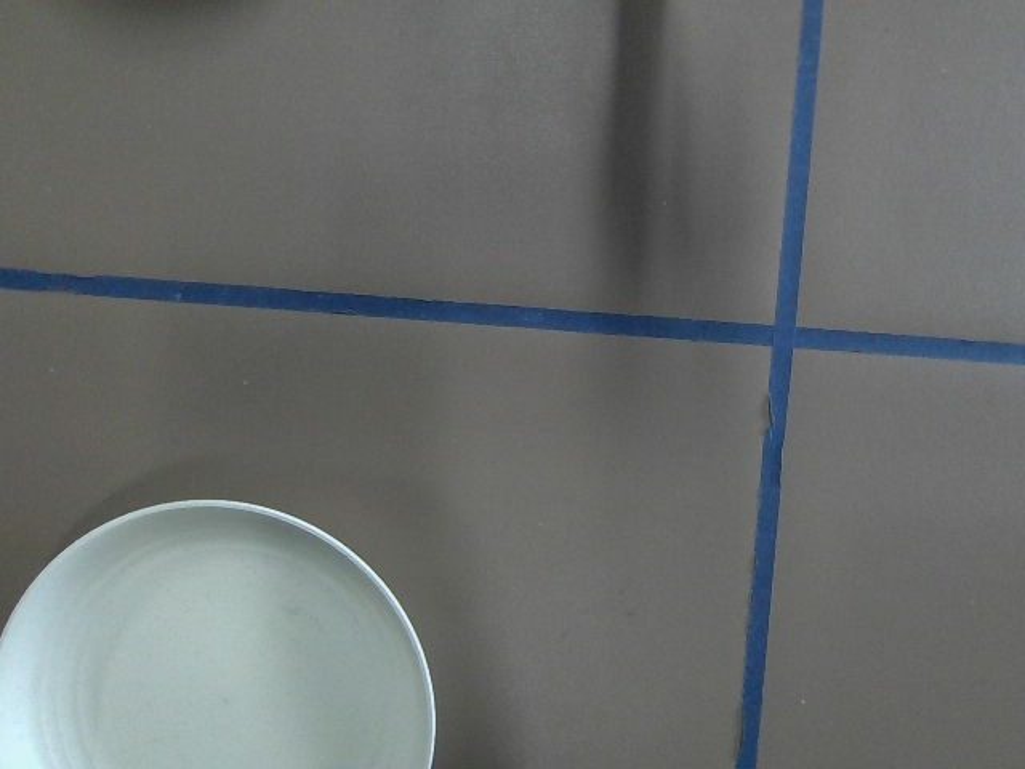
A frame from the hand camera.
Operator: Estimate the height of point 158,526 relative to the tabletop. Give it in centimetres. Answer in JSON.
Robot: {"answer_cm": 2.0}
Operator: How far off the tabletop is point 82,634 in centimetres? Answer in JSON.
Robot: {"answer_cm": 1.8}
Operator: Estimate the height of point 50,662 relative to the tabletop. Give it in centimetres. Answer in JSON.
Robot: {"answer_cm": 2.4}
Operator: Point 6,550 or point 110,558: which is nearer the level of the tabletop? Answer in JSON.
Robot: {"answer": "point 6,550"}
